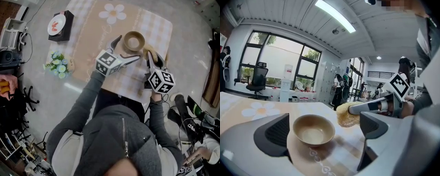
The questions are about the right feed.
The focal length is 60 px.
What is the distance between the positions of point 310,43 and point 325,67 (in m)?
1.367

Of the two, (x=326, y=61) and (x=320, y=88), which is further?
(x=326, y=61)

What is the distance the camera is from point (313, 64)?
8.647 ft

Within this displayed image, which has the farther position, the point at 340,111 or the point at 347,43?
the point at 347,43

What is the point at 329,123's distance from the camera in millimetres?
173

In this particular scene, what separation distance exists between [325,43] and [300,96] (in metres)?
2.734

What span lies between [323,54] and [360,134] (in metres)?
3.064

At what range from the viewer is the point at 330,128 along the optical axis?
0.526 ft

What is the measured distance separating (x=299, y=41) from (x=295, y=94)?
2.376 metres

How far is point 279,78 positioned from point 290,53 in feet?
3.754

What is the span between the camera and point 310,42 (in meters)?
2.006

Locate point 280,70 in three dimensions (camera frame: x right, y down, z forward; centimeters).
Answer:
(-197.9, -71.8, 177.9)

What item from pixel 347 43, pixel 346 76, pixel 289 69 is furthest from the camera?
pixel 346 76

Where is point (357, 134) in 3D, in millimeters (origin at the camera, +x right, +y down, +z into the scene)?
(113, 191, 182)

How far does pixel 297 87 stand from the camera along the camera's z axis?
2.178 metres

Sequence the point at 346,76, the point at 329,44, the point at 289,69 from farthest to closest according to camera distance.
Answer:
the point at 346,76
the point at 329,44
the point at 289,69

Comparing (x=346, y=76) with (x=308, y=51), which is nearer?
(x=308, y=51)

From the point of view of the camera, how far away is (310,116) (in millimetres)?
184

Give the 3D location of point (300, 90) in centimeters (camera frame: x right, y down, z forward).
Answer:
(-118.8, 11.9, 211.8)

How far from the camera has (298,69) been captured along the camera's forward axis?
2198 millimetres

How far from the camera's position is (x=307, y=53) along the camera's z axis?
2.318 m

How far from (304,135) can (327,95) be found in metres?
2.448

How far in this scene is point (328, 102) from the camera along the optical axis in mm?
2721
